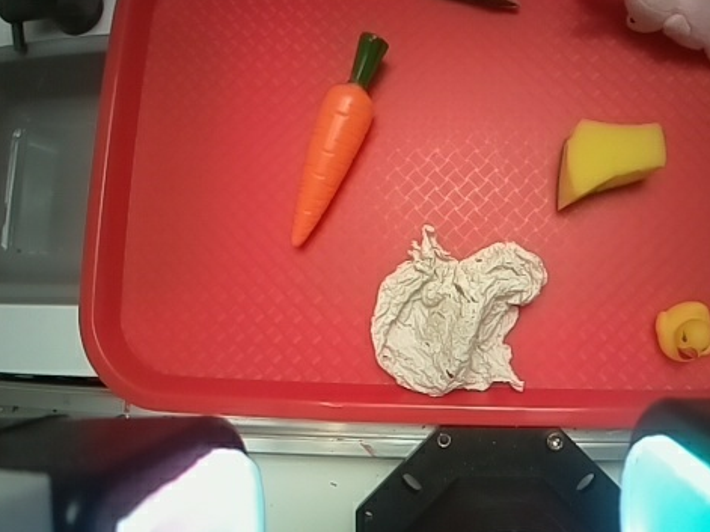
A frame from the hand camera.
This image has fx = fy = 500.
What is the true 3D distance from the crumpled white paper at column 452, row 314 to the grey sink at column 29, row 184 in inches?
11.8 inches

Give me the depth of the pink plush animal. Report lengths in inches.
11.0 inches

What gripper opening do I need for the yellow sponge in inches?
1.5 inches

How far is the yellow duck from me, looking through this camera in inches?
10.6 inches

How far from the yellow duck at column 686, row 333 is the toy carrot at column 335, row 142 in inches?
8.9 inches

